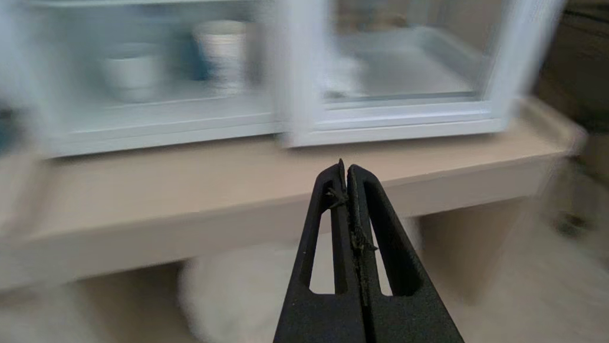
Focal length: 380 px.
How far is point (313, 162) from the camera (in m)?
0.583
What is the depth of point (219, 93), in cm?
62.8
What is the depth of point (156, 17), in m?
0.655
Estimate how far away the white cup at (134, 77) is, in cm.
59.3
